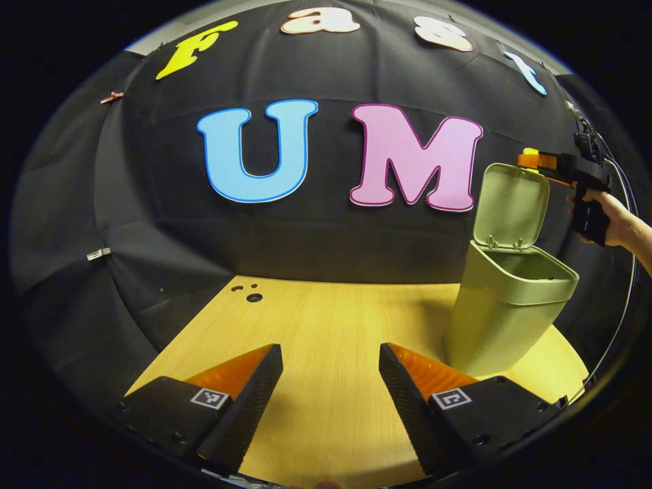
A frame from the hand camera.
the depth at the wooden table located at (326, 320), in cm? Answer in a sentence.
Looking through the camera, the wooden table located at (326, 320) is about 55.7 cm away.

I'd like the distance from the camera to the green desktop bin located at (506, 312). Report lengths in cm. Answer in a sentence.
In camera coordinates, the green desktop bin located at (506, 312) has a depth of 23.5 cm.

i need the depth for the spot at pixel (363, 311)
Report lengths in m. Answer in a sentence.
The depth of the spot at pixel (363, 311) is 0.590 m.

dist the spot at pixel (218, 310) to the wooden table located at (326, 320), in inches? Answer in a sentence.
The distance from the spot at pixel (218, 310) to the wooden table located at (326, 320) is 13.0 in.

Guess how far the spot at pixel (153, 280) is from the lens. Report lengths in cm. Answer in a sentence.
Measured from the camera, the spot at pixel (153, 280) is 62.6 cm away.

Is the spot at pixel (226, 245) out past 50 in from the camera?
No

